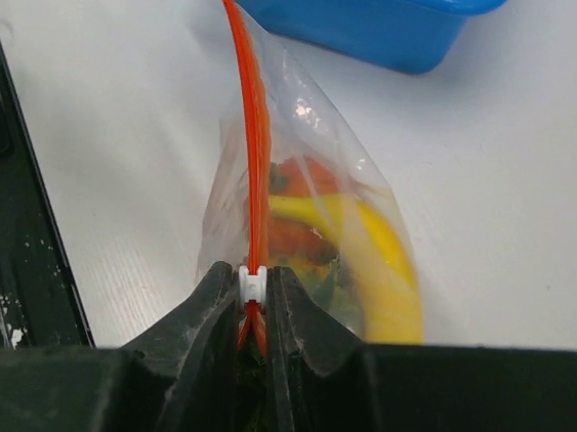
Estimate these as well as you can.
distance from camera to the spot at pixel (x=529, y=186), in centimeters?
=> Around 43.4 centimeters.
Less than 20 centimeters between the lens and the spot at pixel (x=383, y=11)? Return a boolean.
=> false
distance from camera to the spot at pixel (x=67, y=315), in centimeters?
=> That's 38.9 centimeters.
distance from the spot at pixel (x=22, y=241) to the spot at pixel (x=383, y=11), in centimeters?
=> About 40.6 centimeters apart.
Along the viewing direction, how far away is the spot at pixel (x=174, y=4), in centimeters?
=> It's roughly 53.1 centimeters from the lens.
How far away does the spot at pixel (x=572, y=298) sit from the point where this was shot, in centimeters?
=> The camera is 39.4 centimeters from the spot at pixel (x=572, y=298).
